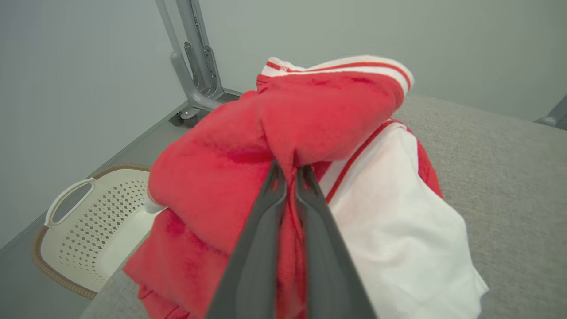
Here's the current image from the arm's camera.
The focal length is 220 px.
What's the depth to the point at (497, 164)? Tell me briefly.

Roughly 0.196 m.

is the point at (452, 119) nearer to camera compared to the point at (56, 39)

yes

How far back from the lens is the point at (495, 177)? Answer in a sentence.

The camera is 0.185 m from the point at (495, 177).

Please tell me whether the point at (246, 51) or the point at (489, 134) is farther from the camera. Answer in a sentence.

The farther one is the point at (246, 51).

Could you tell me how far apart the point at (497, 164) and the point at (452, 119) really are? Answer in a sentence.

That's roughly 0.073 m.

Compute the depth of the point at (488, 140) in camera coordinates. Tell me briefly.

Around 0.220 m.

how far the point at (495, 177) from the point at (56, 39)
Tell me briefly.

Around 0.737 m.

